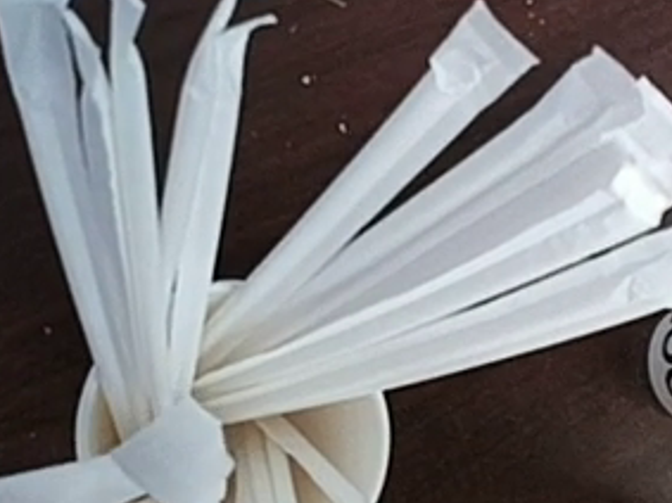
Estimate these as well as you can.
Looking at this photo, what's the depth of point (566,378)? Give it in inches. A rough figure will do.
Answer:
Roughly 15 in.
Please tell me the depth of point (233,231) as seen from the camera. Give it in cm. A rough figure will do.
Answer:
Roughly 34 cm.
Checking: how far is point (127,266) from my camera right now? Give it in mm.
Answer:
Roughly 150 mm.
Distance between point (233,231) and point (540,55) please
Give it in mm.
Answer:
Roughly 195 mm.
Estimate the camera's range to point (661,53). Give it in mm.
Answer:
Roughly 441 mm.
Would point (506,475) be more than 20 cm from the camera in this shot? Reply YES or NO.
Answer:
YES.
